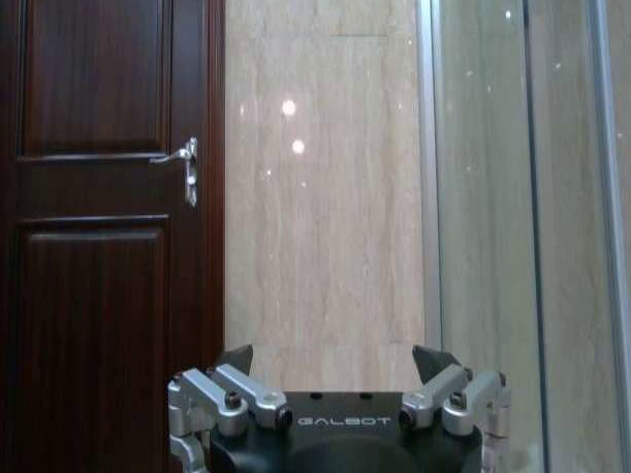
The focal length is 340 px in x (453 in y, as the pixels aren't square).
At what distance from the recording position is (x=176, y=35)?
3.243 feet

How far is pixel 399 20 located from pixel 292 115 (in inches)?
13.39

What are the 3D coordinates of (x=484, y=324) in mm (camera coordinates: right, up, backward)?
(301, -117, -588)

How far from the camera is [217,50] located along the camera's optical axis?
0.867m

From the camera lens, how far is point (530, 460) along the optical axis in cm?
45.4

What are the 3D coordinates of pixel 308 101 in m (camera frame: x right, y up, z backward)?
(-0.017, 0.261, -0.872)

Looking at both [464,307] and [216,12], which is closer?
[464,307]

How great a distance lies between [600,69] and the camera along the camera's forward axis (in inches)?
16.02

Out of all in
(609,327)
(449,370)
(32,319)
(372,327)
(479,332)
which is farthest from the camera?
(32,319)

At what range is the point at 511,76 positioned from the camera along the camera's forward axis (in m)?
0.522

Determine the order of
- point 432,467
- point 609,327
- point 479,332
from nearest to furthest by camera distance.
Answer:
point 432,467, point 609,327, point 479,332

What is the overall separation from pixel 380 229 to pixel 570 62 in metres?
0.474

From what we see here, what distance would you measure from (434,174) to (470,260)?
0.714 ft

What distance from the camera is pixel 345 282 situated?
0.835 metres

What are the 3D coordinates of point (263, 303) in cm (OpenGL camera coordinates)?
(-12.7, -12.4, -83.3)

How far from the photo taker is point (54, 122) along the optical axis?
3.183 feet

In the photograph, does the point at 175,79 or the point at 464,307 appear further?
the point at 175,79

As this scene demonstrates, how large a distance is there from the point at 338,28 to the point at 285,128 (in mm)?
245

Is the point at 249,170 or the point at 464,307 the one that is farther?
the point at 249,170

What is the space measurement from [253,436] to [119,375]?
38.45 inches

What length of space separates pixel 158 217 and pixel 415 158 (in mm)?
714

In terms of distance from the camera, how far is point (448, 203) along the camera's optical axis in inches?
30.62

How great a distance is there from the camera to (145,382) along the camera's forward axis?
922 millimetres
